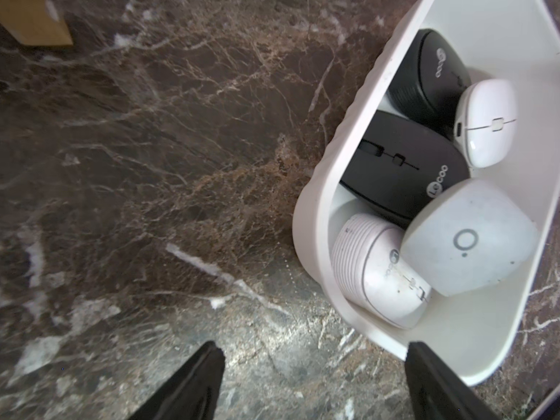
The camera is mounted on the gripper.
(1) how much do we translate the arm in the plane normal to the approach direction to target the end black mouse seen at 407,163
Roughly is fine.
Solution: 6cm right; 5cm up
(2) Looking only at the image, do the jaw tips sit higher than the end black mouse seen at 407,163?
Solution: no
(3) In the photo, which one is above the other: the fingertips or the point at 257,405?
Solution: the fingertips
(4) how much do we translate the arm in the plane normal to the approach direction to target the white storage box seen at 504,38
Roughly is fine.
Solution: 14cm right; 12cm up
